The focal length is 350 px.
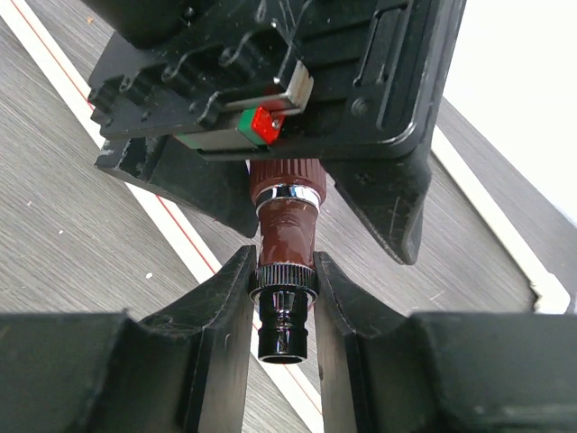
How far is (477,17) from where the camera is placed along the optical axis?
50.7cm

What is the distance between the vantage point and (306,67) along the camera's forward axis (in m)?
0.084

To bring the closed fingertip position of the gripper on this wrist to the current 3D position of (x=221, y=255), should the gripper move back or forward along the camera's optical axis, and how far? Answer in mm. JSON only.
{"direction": "forward", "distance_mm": 194}

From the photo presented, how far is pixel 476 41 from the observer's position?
530 mm

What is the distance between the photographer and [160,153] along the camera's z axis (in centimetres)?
13.8

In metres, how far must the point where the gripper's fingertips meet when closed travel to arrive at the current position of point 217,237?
0.209

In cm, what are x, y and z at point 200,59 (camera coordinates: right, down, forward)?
(-2.0, -3.6, 8.0)

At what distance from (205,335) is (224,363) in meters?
0.020

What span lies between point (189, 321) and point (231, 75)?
5.3cm

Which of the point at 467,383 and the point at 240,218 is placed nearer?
the point at 467,383

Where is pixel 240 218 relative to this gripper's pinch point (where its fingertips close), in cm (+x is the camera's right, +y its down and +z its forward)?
(-2.2, -1.7, 2.4)

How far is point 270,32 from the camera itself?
2.76 inches

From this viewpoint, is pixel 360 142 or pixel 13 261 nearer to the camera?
pixel 360 142

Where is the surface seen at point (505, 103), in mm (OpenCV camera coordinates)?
(351, -184, 569)

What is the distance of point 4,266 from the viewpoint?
272 millimetres

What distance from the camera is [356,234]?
41.7cm

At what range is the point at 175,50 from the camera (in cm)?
8.5

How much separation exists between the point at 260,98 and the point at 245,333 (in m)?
0.075

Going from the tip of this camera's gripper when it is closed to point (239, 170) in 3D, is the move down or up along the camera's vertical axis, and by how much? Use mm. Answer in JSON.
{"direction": "up", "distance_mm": 40}

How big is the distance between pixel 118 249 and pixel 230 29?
28.0 cm

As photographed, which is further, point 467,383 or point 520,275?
point 520,275

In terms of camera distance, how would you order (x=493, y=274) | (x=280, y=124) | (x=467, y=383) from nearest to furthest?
(x=467, y=383), (x=280, y=124), (x=493, y=274)

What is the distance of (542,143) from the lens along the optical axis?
1.911 feet

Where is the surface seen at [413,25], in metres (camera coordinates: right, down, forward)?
(0.026, -0.039, 0.072)

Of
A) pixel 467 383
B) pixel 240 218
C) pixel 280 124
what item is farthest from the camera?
pixel 240 218

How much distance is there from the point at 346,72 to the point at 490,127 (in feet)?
2.086

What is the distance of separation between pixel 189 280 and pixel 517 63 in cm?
55.6
